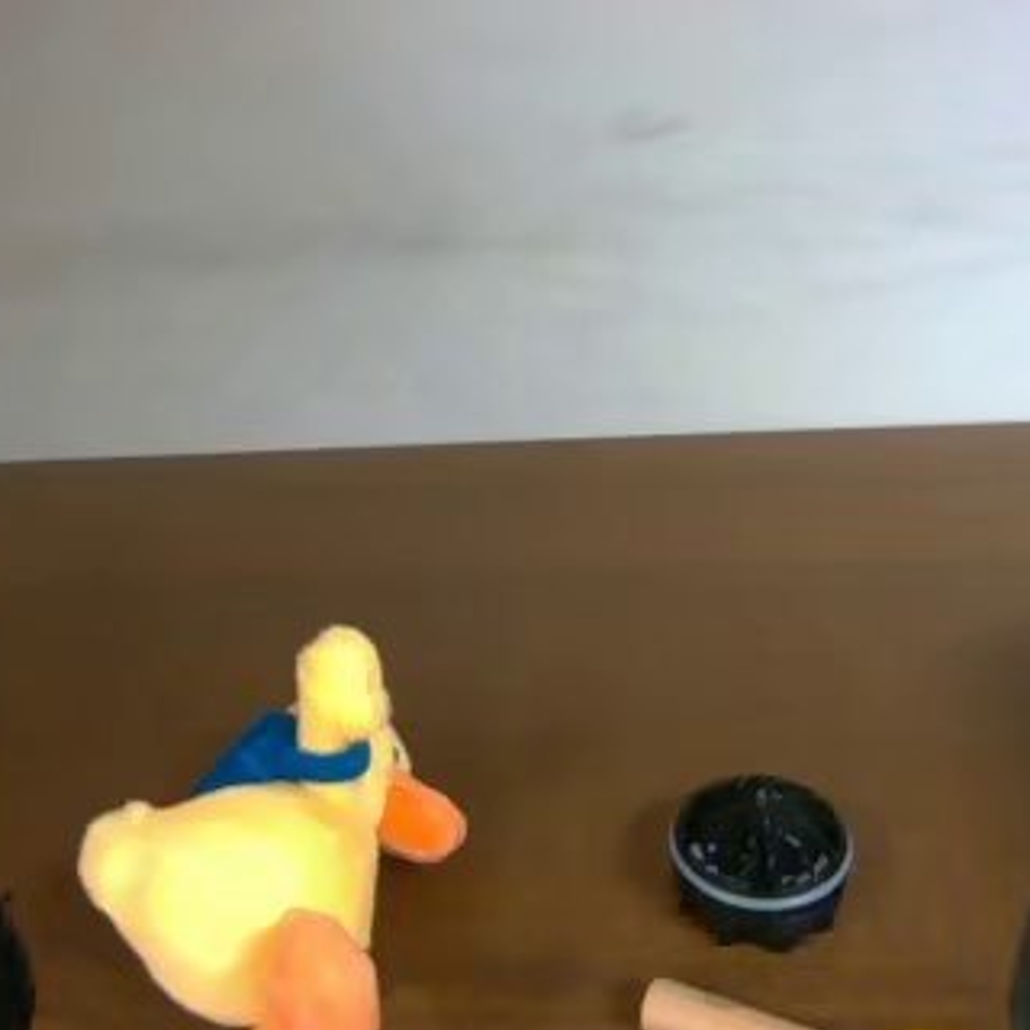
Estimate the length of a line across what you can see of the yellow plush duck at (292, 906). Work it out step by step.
Actual size ≈ 10.3 cm
Endpoints: (155, 978), (461, 819)
Size in the image = √((461 − 155)² + (978 − 819)²) = 345 px
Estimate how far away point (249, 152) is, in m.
0.576
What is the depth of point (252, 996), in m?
0.266
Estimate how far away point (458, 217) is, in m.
0.578
